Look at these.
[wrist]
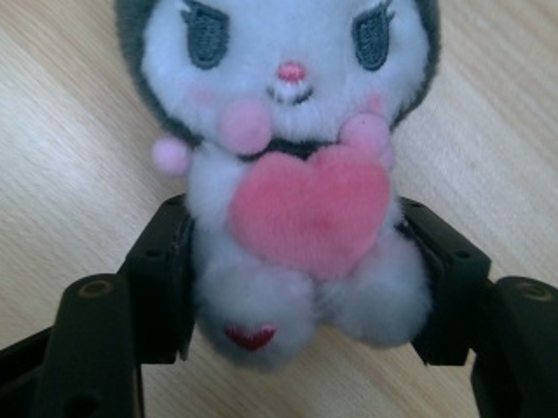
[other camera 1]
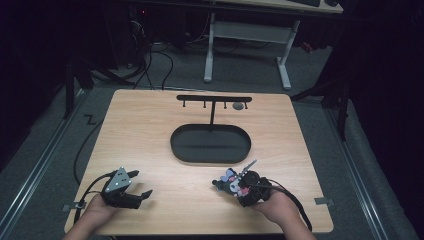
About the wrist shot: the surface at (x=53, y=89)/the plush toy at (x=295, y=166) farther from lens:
surface at (x=53, y=89)
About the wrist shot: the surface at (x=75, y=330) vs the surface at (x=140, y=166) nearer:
surface at (x=75, y=330)
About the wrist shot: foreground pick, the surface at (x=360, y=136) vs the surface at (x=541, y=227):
surface at (x=360, y=136)
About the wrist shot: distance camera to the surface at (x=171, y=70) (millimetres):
66
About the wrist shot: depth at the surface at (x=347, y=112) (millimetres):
68
